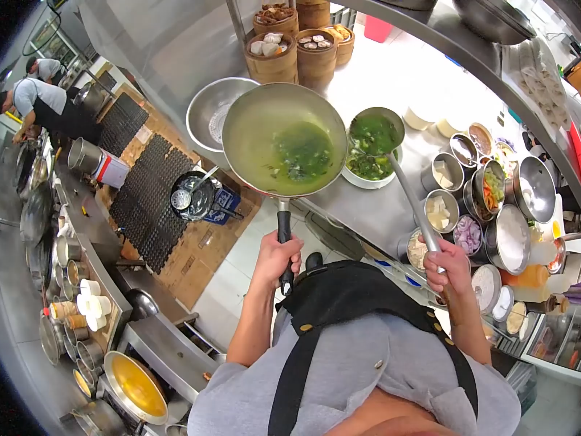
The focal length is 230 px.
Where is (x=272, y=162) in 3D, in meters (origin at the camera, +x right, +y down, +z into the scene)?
(-0.045, -0.134, 0.536)

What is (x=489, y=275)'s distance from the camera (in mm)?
481

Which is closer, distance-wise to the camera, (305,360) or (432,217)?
(305,360)

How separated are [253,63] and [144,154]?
5.360ft

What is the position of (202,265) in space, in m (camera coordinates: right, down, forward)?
(-0.616, 0.328, 1.455)

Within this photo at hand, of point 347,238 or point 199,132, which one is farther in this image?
point 347,238

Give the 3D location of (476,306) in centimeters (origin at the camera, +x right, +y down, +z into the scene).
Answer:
(31.7, 16.0, 26.8)

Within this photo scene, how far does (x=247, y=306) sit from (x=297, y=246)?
0.472 ft

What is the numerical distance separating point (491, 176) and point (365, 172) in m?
0.40

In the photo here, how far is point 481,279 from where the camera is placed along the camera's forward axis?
0.49 meters

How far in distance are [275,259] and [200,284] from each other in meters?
1.30

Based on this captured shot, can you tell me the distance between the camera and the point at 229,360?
0.36m

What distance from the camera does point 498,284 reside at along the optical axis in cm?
45.3

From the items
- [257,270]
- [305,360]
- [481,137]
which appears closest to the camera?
[305,360]

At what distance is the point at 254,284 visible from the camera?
1.225 feet

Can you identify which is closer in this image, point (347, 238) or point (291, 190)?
point (291, 190)

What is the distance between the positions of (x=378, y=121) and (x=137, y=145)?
6.893ft

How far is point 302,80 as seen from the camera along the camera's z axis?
2.113 ft

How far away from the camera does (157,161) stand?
5.212 ft

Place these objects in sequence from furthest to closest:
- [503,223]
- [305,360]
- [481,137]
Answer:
[481,137], [503,223], [305,360]

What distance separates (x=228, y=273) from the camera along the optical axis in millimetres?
1408

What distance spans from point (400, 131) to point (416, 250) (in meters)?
0.31

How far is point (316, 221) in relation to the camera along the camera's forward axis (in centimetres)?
107.5
